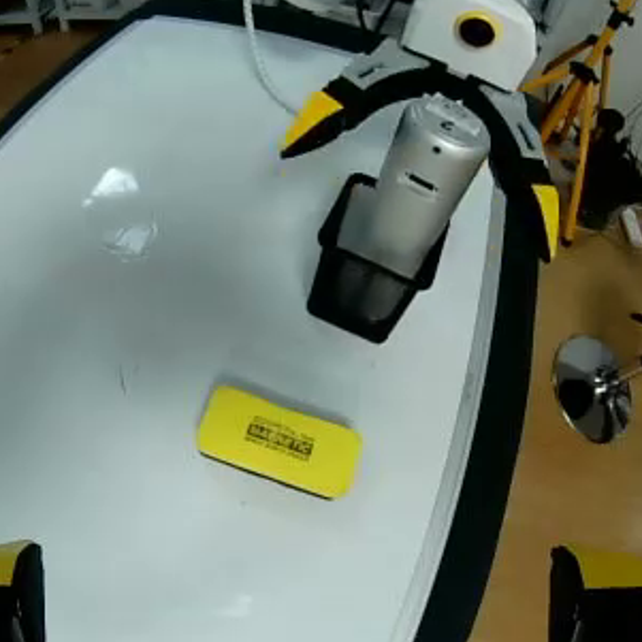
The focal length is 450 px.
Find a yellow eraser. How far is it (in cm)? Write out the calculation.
Location: (308, 453)
Endpoints: (203, 416), (354, 469)
Size in pixels = sqrt((354 - 203)^2 + (469 - 416)^2) = 160 px
Real size: about 10.9 cm
Depth = focal length * real size / size in pixels = 450 * 10.9 / 160 = 30.7 cm
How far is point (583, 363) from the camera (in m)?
1.303
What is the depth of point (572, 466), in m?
1.186
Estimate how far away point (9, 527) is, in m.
0.276
